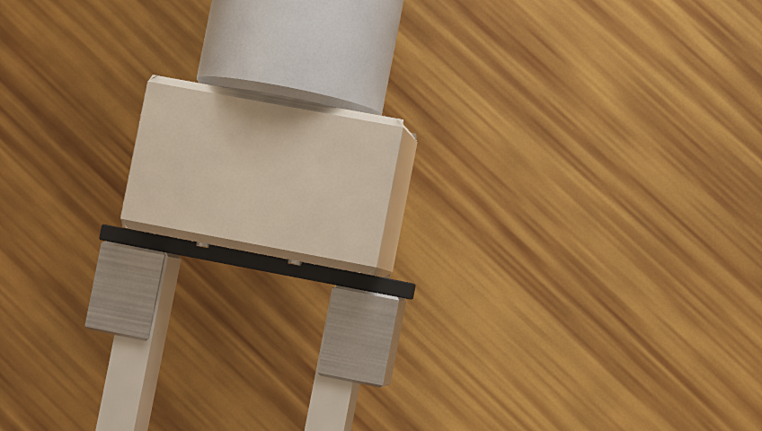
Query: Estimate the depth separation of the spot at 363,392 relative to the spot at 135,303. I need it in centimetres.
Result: approx. 14.3 cm
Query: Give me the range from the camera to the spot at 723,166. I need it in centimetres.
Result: approx. 80.8 cm
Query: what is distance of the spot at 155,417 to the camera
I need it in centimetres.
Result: approx. 79.1 cm
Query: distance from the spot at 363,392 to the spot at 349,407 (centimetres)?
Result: approx. 15.1 cm
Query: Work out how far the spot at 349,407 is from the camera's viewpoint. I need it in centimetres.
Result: approx. 64.2 cm
